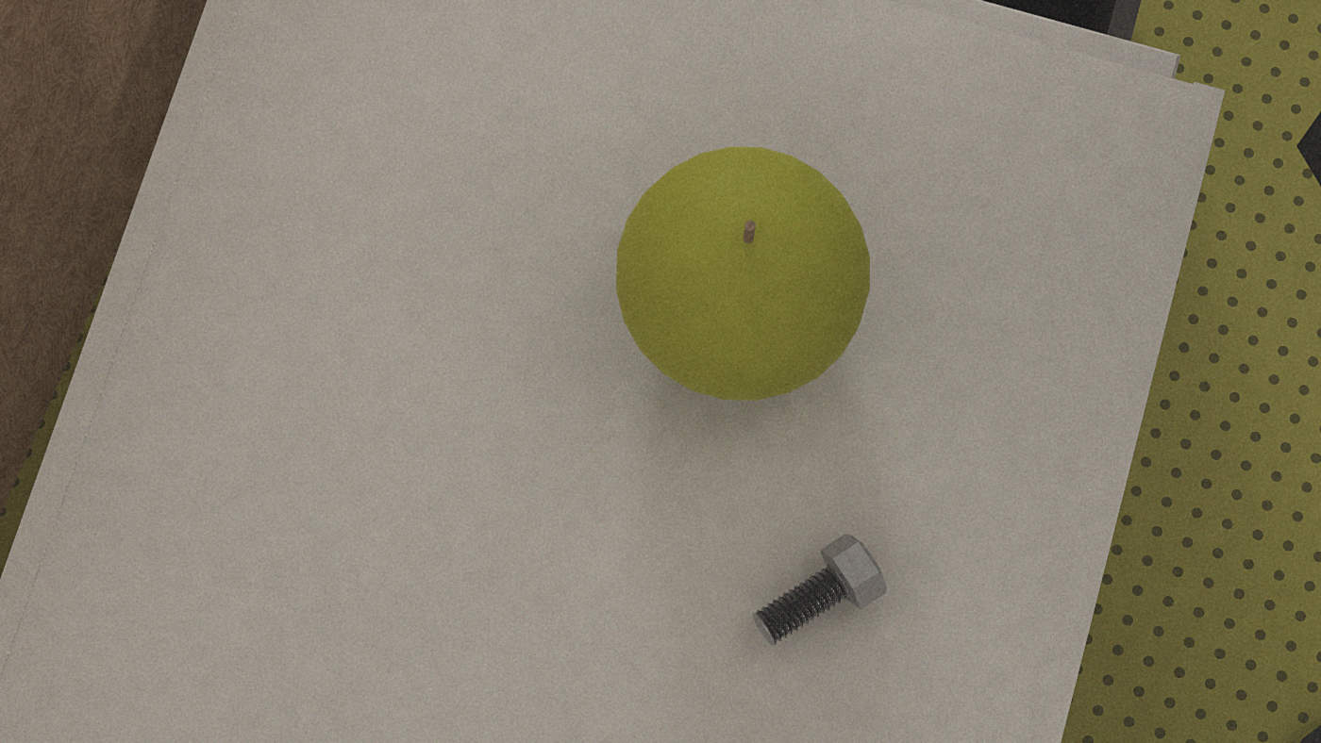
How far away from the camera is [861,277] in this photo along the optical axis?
67.9 cm

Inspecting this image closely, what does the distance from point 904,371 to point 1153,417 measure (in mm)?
297

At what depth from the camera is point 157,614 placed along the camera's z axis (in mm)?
697

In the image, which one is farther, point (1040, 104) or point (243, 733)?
point (1040, 104)

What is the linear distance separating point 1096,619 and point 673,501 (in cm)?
30.8

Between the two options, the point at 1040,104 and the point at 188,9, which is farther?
the point at 188,9

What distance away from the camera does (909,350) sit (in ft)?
2.357

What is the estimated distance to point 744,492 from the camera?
70.8 centimetres

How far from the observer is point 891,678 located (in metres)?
0.696

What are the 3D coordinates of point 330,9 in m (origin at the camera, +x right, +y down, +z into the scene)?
(-0.087, -0.096, 0.740)

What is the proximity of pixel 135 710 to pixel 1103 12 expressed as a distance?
446mm

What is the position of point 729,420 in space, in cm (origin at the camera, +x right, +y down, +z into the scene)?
(1.8, 1.2, 71.3)

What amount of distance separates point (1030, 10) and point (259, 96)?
0.377 meters

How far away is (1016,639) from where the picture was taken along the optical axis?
27.53 inches

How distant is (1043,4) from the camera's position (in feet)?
3.342

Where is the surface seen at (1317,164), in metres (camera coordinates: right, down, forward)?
(0.209, -0.066, 0.886)

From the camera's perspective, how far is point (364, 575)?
0.701 meters

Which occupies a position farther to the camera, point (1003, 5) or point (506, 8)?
point (1003, 5)

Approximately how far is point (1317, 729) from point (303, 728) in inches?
16.19

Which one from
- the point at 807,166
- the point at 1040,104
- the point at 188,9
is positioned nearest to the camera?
the point at 807,166

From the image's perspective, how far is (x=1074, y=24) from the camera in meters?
1.017

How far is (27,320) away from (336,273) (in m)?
0.241

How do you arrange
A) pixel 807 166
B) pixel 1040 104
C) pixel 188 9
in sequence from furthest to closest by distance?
pixel 188 9, pixel 1040 104, pixel 807 166
